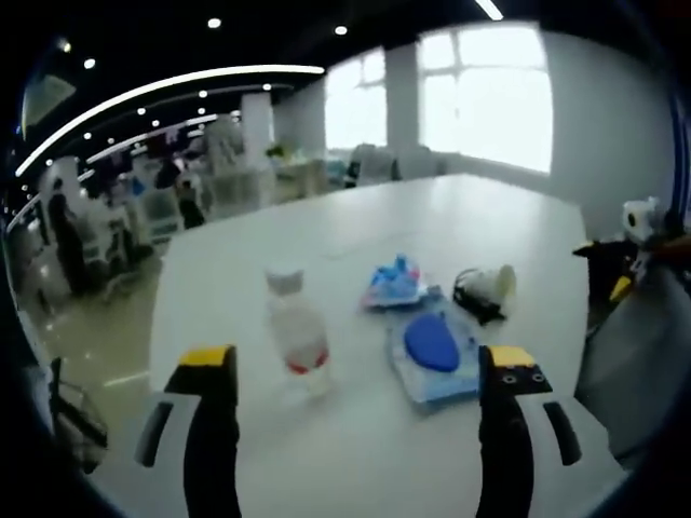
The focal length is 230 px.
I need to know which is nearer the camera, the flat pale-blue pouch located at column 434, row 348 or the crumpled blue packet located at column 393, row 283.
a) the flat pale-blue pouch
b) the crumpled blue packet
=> a
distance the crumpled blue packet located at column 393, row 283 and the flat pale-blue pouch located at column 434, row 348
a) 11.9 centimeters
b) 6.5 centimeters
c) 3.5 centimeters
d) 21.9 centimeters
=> a
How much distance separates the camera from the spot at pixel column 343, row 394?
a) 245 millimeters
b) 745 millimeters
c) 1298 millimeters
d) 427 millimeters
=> a
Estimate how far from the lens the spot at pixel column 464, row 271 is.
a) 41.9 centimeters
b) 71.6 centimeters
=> a
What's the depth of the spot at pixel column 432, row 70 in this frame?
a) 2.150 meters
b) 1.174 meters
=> a
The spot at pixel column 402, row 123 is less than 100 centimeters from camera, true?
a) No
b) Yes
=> a
